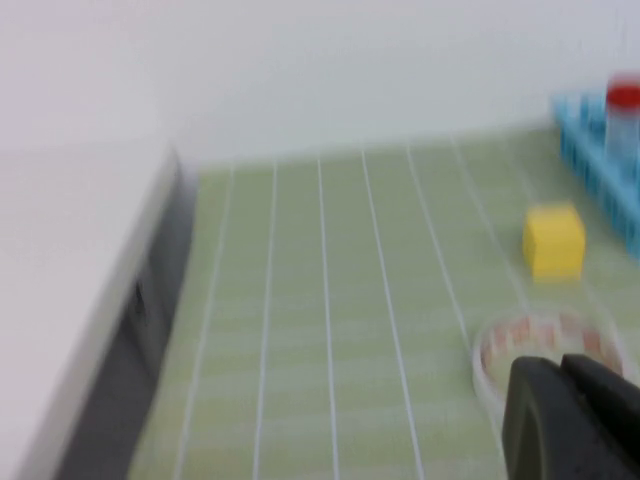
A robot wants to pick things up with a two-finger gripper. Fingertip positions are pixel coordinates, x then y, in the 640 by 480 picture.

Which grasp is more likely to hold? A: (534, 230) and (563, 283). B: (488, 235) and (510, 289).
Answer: A

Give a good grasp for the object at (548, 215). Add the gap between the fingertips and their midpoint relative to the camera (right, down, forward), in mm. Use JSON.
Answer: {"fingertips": [[513, 258], [589, 251]], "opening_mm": 59, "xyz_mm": [184, 7, 492]}

